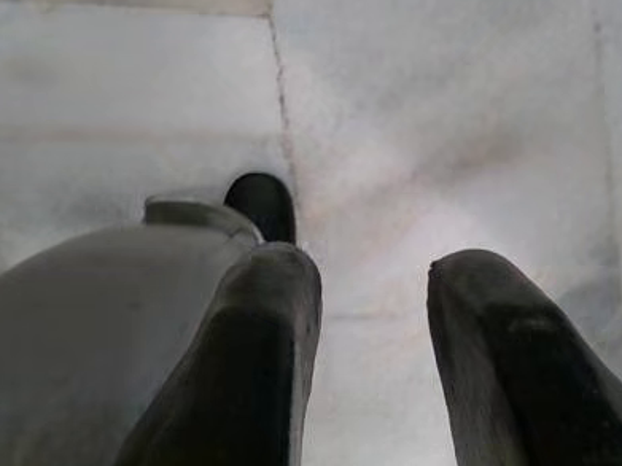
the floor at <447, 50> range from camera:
63 centimetres
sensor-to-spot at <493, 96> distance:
64 centimetres
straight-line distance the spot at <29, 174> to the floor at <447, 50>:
42 centimetres
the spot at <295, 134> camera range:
64 centimetres
